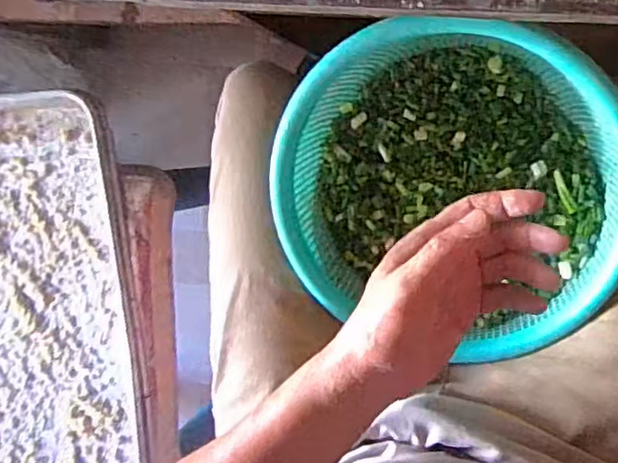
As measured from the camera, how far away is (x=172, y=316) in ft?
2.872

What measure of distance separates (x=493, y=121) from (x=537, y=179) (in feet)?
0.211

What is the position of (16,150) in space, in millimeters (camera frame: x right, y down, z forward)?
(-338, -98, 797)

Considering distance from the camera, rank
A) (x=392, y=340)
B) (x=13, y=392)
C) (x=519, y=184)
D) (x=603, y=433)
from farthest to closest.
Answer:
(x=13, y=392) > (x=519, y=184) > (x=603, y=433) > (x=392, y=340)

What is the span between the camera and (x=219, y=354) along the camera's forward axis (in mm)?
559

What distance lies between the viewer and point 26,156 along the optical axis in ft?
2.607

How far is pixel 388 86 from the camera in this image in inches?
20.28

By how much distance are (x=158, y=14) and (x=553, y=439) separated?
666mm

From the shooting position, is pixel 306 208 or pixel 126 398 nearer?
pixel 306 208

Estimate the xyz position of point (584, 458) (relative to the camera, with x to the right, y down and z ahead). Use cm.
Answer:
(20.6, 17.0, 42.3)

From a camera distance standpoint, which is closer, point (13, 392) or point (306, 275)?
point (306, 275)

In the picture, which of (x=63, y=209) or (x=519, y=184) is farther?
(x=63, y=209)

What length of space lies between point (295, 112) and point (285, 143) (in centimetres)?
2.6

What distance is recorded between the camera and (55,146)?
0.780m

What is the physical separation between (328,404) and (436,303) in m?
0.086

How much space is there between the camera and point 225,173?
57.7 centimetres

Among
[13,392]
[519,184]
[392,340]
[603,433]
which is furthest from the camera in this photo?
[13,392]

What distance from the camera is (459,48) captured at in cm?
48.9

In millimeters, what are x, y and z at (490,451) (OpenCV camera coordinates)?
(137, 165, 437)

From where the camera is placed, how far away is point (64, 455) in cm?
84.8

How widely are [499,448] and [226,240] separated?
295 millimetres

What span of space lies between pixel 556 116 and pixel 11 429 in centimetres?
79.2

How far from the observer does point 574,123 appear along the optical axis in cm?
48.4
